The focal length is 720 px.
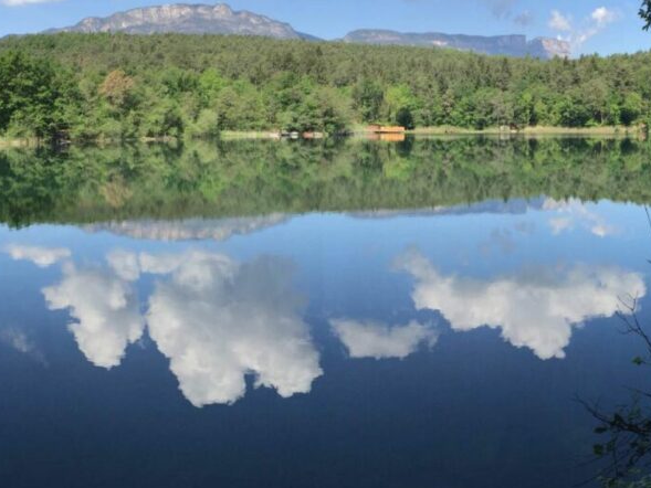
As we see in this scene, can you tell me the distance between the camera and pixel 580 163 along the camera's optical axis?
193 ft

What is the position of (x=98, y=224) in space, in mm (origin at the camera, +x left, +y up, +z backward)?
(9216, 788, -28650)

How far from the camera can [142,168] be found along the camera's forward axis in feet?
180

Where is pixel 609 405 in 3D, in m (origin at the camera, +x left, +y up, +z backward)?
(-4.21, -2.41, -11.11)

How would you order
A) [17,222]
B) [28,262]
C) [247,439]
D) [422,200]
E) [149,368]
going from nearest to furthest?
1. [247,439]
2. [149,368]
3. [28,262]
4. [17,222]
5. [422,200]

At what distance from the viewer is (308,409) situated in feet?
35.9

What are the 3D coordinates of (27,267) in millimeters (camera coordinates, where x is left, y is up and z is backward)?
(8903, -709, -20894)

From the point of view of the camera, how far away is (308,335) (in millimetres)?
14551

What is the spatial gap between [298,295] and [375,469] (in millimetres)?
8983

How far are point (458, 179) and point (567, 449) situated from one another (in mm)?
38397

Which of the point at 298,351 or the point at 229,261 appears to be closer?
the point at 298,351

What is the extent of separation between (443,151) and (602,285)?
60435 mm

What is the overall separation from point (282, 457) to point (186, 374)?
3.65 metres

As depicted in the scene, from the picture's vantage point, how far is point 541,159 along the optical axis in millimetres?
64640

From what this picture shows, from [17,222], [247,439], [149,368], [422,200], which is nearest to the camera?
[247,439]

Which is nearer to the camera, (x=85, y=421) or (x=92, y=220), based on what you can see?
(x=85, y=421)

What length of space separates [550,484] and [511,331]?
6.37m

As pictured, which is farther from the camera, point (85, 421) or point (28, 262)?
point (28, 262)

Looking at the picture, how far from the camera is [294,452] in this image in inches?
372

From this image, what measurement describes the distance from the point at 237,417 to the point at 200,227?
18.1m

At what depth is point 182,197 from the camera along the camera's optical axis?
123 feet

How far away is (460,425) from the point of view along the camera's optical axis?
1045cm

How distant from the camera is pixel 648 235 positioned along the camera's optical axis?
26.1 meters
